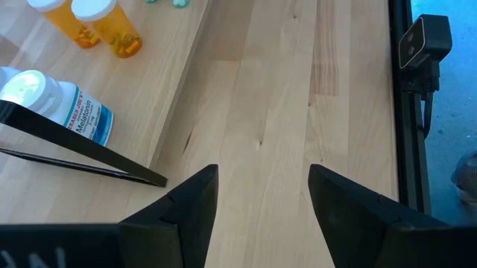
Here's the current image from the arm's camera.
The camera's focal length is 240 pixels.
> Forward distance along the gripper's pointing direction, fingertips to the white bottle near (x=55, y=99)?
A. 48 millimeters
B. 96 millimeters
B.
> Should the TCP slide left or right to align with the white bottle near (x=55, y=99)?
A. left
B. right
A.
